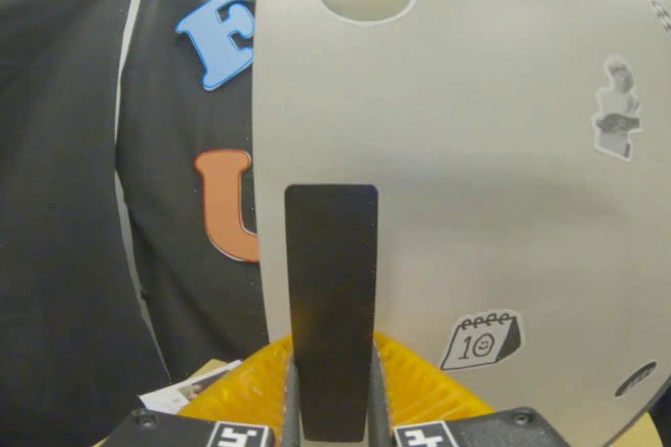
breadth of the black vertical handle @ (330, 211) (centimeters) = 3.1
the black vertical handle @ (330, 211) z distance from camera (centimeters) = 11.5
